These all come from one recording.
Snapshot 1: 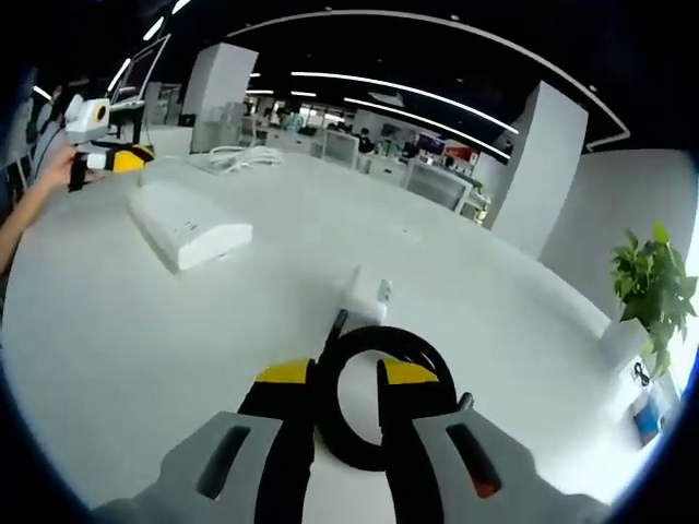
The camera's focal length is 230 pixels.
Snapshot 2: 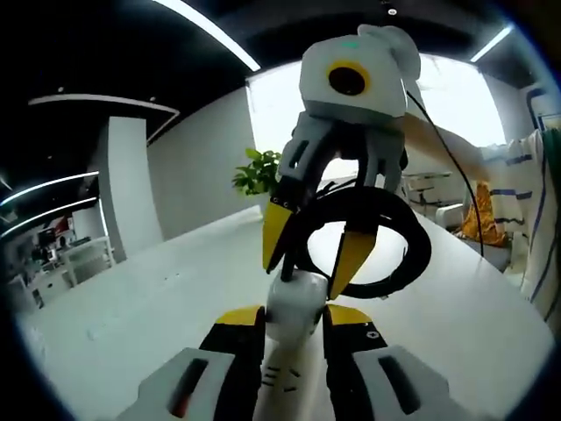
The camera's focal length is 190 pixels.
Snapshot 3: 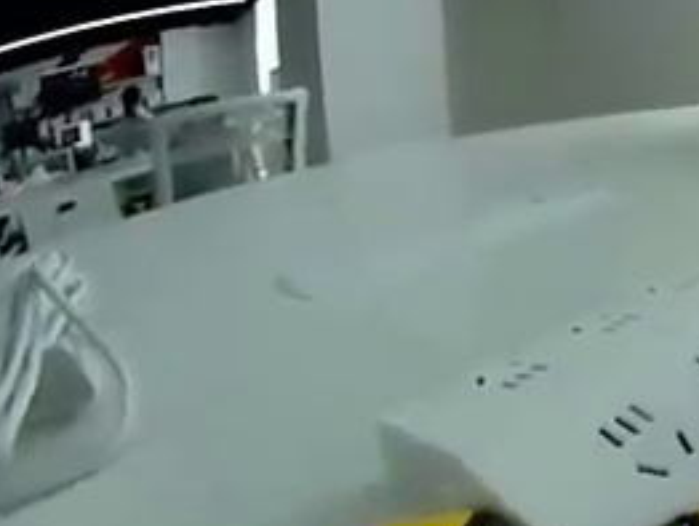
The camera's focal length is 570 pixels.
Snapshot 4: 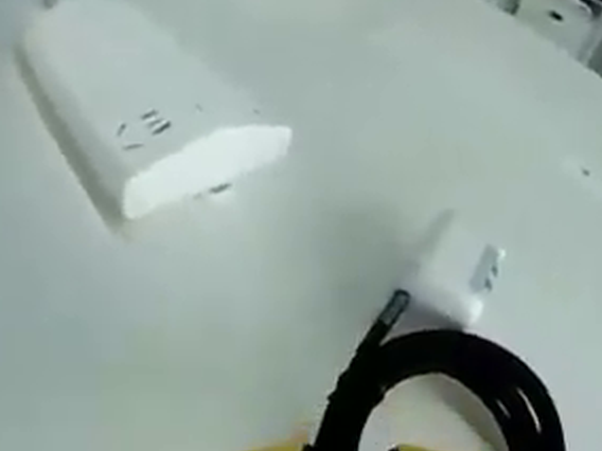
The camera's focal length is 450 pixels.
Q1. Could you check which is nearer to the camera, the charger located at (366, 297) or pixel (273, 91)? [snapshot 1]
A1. Should be the charger located at (366, 297).

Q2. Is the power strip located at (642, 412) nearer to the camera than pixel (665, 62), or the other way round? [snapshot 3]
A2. Pretty sure it's the power strip located at (642, 412).

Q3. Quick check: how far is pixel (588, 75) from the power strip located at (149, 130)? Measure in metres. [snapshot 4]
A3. That's roughly 0.82 m.

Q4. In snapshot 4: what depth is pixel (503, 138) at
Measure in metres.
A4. Close to 0.34 m.

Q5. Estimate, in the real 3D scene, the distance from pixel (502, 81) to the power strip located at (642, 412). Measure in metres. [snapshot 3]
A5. Around 3.43 m.

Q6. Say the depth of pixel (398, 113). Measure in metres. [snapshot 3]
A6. 2.82 m, roughly.

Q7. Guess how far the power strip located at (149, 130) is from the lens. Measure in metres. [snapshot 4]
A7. I'd say 0.19 m.

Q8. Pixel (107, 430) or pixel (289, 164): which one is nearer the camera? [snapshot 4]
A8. Pixel (107, 430), by the look of it.

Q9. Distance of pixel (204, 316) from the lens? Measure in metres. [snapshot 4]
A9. I'd estimate 0.17 m.

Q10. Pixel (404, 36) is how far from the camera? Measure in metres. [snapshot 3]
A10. Roughly 2.74 m from the viewpoint.

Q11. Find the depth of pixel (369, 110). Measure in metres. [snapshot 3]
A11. Roughly 2.76 m from the viewpoint.

